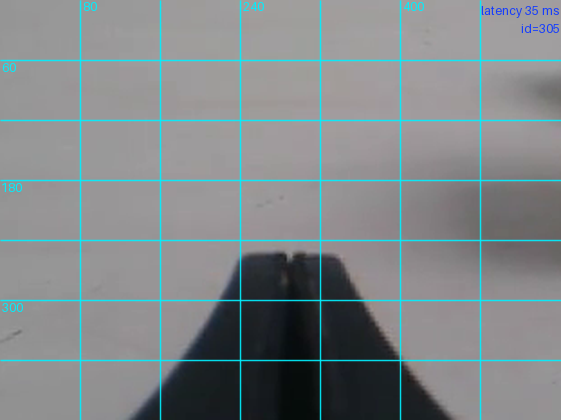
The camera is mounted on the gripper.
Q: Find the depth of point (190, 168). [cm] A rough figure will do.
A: 41
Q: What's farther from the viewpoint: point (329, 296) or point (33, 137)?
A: point (33, 137)
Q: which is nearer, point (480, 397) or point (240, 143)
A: point (480, 397)
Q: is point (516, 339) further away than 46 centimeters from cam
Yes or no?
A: No
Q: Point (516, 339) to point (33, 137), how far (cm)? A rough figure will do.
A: 24
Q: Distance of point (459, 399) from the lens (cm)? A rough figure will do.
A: 32
